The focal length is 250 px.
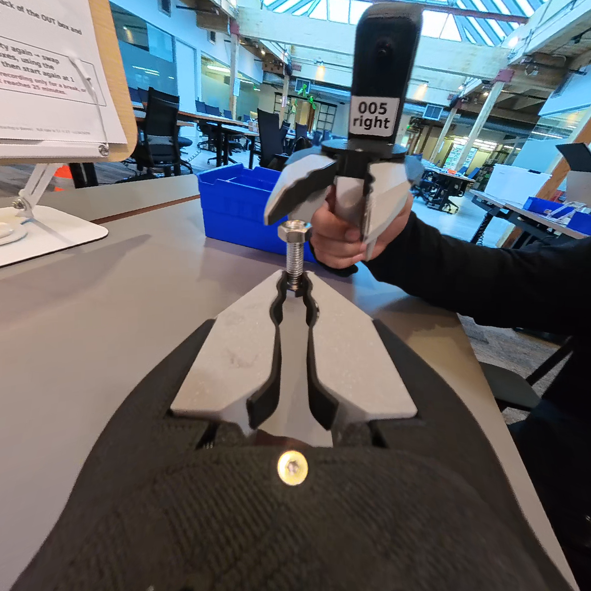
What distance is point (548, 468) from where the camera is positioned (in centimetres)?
25.8

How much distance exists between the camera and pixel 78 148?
276 mm

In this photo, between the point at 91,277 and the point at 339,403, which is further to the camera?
the point at 91,277

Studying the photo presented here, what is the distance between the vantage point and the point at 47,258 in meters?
0.303

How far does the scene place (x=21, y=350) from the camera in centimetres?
19.8

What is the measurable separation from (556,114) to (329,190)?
7634mm

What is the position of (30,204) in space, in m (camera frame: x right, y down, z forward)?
(-0.380, -0.131, 0.356)

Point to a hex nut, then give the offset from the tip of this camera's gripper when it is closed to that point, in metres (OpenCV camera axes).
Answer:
(294,231), offset (0.000, -0.019, -0.025)

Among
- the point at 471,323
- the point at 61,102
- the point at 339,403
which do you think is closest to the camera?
the point at 339,403

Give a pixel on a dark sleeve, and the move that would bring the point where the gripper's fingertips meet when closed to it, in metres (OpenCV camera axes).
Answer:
[479, 278], offset (0.238, -0.007, 0.167)

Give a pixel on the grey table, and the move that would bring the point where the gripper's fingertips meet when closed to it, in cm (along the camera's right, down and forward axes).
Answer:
[96, 319], offset (-19.1, 3.8, 8.5)

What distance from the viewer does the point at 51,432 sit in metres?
0.157

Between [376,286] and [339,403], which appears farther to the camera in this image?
[376,286]

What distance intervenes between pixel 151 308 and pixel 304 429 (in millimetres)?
199

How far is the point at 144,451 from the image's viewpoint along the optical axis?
0.183 ft

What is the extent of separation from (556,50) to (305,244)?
738.0cm

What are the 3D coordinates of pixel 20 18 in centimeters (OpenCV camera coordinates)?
(-25.6, -25.7, 23.0)

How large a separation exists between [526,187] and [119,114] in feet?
12.648

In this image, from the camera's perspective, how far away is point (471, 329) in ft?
5.959

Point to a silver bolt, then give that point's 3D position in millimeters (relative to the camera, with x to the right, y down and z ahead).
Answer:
[294, 259], at (-1, -20, 134)

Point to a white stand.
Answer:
(55,231)

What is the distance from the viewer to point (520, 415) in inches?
46.20
